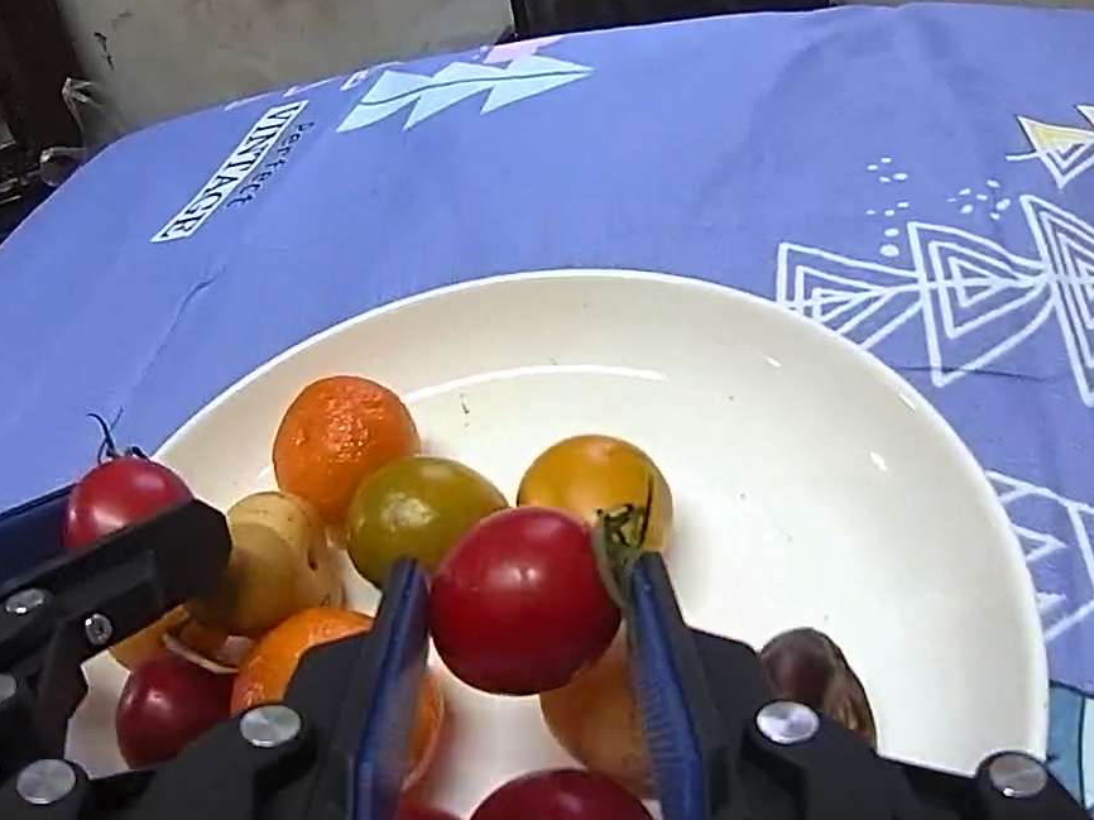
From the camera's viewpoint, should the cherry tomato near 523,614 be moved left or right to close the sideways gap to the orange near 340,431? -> left
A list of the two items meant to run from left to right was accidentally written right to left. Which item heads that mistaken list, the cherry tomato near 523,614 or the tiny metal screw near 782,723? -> the tiny metal screw
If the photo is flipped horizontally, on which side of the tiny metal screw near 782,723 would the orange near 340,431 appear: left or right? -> right
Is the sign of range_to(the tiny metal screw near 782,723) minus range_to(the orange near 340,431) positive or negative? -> negative
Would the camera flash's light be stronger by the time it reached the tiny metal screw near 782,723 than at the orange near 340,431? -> yes
